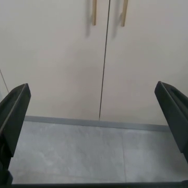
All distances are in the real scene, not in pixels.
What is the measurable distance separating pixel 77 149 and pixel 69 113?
0.178m

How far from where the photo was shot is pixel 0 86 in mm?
666

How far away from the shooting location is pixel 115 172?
0.721m

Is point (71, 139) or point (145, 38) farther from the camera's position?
point (71, 139)

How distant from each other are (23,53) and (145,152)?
672 millimetres

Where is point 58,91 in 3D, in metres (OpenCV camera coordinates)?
(-0.147, -0.010, 0.680)

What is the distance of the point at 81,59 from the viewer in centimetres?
58.1

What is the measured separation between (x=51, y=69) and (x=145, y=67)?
329 millimetres

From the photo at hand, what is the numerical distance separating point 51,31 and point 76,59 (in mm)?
123

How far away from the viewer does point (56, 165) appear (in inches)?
28.66

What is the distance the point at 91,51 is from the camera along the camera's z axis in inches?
22.07

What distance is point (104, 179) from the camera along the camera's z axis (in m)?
0.698

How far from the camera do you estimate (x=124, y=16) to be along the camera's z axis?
1.524ft

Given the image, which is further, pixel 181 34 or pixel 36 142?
pixel 36 142

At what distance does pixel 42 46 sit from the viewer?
549 mm

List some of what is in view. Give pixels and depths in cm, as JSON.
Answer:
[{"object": "tiled floor", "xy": [81, 156], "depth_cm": 76.5}]

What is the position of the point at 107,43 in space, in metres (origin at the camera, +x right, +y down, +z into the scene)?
(0.042, -0.159, 0.539)
